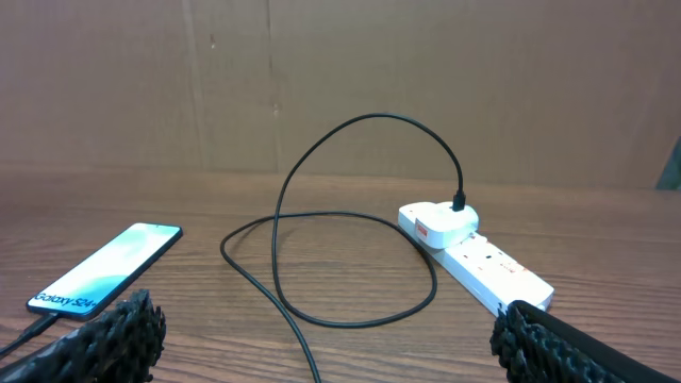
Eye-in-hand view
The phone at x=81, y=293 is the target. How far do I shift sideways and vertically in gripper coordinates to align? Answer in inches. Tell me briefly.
The gripper should go 10.4 inches left and 6.7 inches down.
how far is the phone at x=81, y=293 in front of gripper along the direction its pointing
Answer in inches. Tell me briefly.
Something like 7.9 inches.
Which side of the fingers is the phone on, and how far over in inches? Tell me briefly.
Something like 10.4 inches left.
